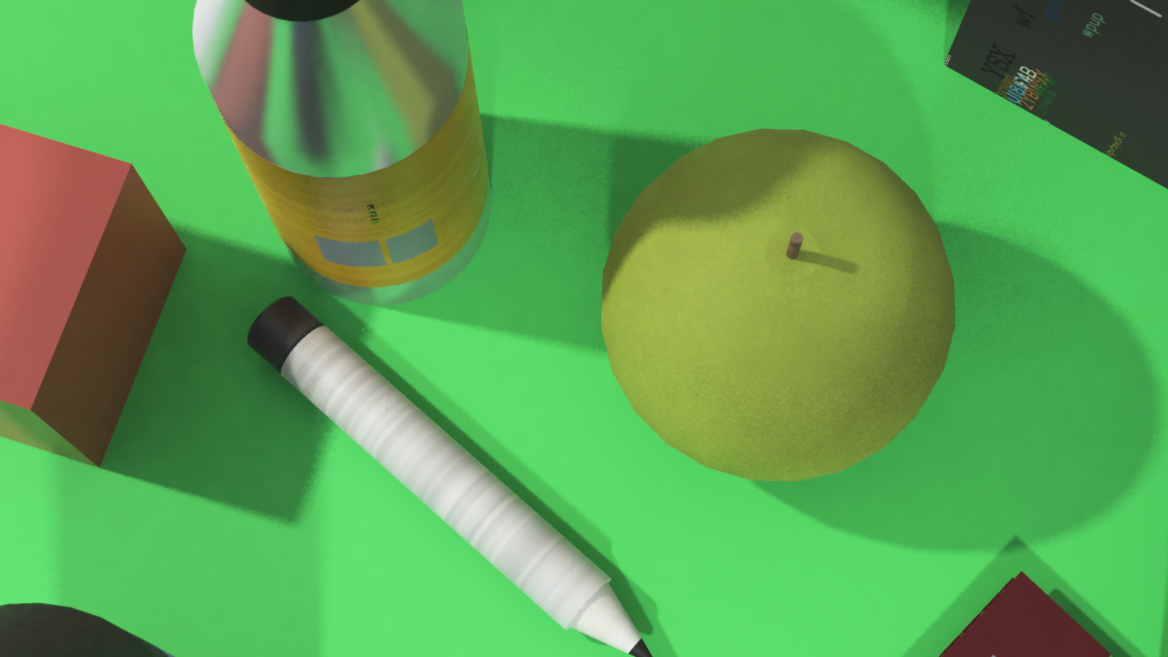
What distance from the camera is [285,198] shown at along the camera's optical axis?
40.6cm

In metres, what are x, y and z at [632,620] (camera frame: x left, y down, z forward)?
(-0.012, 0.069, 0.448)

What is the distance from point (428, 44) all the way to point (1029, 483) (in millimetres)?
188

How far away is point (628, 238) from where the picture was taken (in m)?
0.417

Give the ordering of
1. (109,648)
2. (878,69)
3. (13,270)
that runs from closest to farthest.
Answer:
(109,648)
(13,270)
(878,69)

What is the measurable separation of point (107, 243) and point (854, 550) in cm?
18.7

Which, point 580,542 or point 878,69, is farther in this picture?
point 878,69

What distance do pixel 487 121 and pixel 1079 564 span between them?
0.597 ft

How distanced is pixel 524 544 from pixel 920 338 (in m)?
0.103

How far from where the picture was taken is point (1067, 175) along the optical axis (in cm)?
47.9

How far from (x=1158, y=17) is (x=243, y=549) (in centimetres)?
24.2

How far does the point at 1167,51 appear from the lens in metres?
0.422

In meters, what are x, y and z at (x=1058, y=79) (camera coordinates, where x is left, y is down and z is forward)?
(-0.115, -0.060, 0.460)

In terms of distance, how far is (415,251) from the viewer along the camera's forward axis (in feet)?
1.437

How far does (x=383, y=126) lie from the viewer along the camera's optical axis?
1.213 ft

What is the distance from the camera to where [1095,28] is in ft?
1.413

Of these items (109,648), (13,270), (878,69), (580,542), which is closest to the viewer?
(109,648)

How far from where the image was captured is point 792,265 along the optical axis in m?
0.395

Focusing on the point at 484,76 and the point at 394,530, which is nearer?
the point at 394,530

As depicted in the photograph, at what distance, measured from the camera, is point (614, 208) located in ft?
1.564

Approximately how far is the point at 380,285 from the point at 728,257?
0.319 feet

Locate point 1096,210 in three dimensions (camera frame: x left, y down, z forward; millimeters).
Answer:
(-128, -30, 476)
